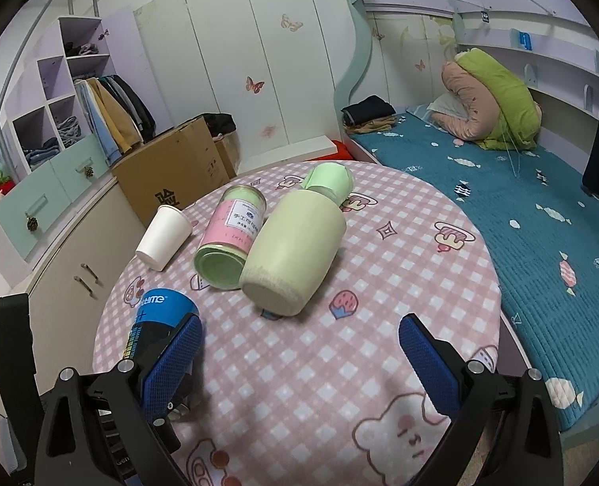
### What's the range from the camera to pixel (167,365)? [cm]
7.4 cm.

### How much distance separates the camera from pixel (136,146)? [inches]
42.8 in.

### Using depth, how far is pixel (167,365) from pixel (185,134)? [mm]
1031 mm.

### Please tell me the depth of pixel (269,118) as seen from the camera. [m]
1.506 m.

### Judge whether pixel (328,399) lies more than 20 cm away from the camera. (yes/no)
No.

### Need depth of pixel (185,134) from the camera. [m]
0.868 m.

